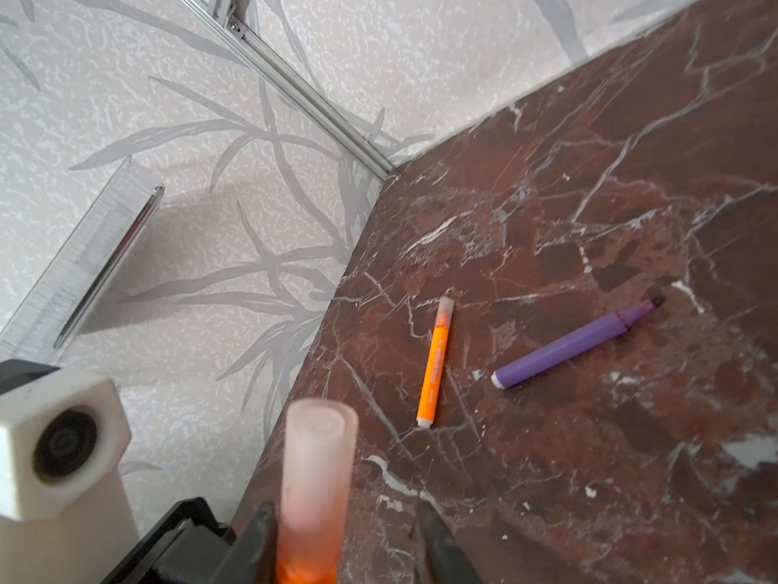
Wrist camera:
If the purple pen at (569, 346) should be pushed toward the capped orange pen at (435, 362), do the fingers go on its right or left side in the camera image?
right

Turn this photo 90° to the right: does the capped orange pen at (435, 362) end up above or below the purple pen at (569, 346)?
above

